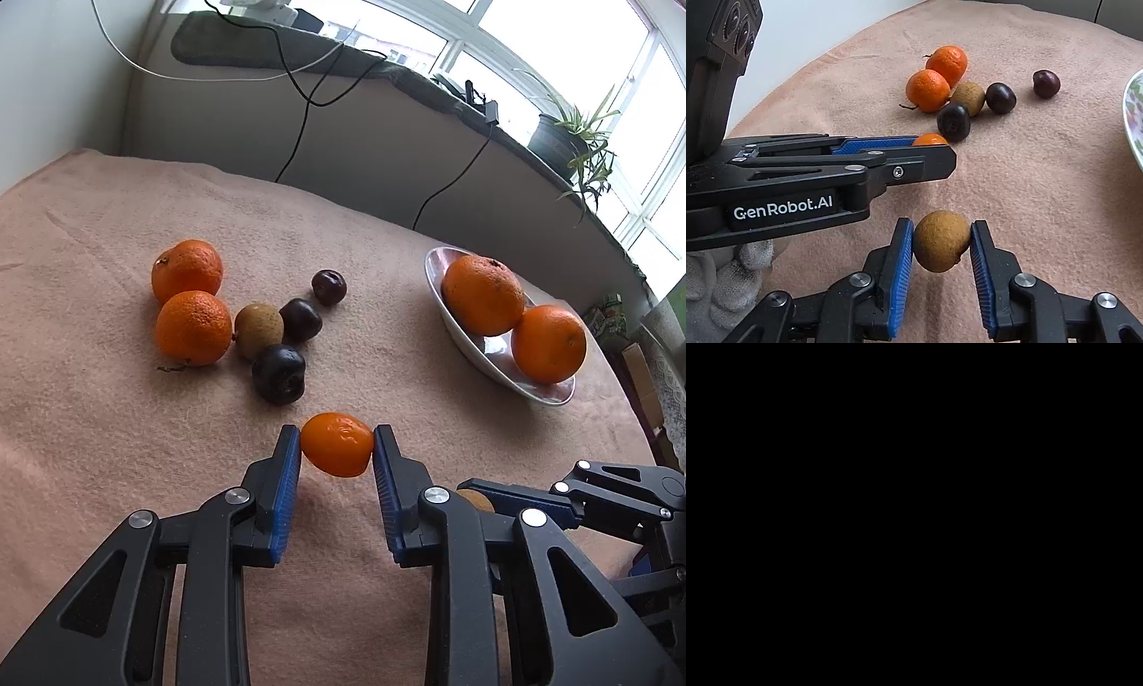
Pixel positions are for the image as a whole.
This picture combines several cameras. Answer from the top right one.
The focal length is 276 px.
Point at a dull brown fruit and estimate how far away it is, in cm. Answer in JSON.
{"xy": [941, 240], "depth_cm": 10.4}
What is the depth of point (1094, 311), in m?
0.060
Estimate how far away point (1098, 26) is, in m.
0.277
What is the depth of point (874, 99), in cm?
25.9
